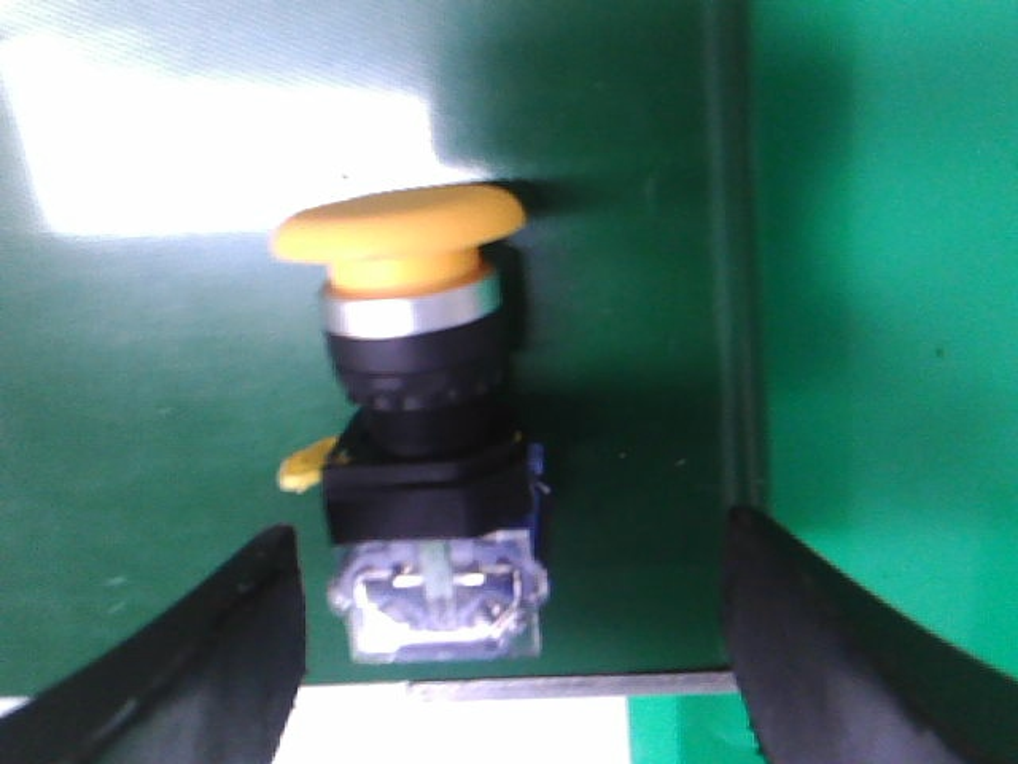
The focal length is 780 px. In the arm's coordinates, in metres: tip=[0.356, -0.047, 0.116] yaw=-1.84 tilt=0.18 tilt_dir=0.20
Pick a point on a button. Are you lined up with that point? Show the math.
Button: at (422, 414)
Spot straight below the gripper: (531, 527)
Error right in the image ≈ -0.017 m
Error up in the image ≈ 0.021 m
Image right, in the arm's axes = (cos(yaw), sin(yaw)) = (cos(-1.84), sin(-1.84)) = (-0.266, -0.964)
Image up, in the arm's axes = (-sin(yaw), cos(yaw)) = (0.964, -0.266)
Move = error right × image right + error up × image up = -0.017 × (-0.266, -0.964) + 0.021 × (0.964, -0.266) = (0.025, 0.011) m
Goal = tip + move = (0.356, -0.047) + (0.025, 0.011) = (0.381, -0.036) m
Distance to move = √(0.025² + 0.011²) = 0.027 m
Lined up (within 0.02 m)? 0.027 ≥ 0.02, so no
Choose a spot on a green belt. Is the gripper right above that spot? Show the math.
Green belt: at (861, 239)
Spot straight below the gripper: (531, 527)
Error right in the image ≈ 0.080 m
Error up in the image ≈ 0.043 m
Image right, in the arm's axes = (cos(yaw), sin(yaw)) = (cos(-1.84), sin(-1.84)) = (-0.266, -0.964)
Image up, in the arm's axes = (-sin(yaw), cos(yaw)) = (0.964, -0.266)
Move = error right × image right + error up × image up = 0.080 × (-0.266, -0.964) + 0.043 × (0.964, -0.266) = (0.020, -0.089) m
Goal = tip + move = (0.356, -0.047) + (0.020, -0.089) = (0.376, -0.136) m
Distance to move = √(0.020² + (-0.089)²) = 0.091 m
Lined up (within 0.02 m)? 0.091 ≥ 0.02, so no
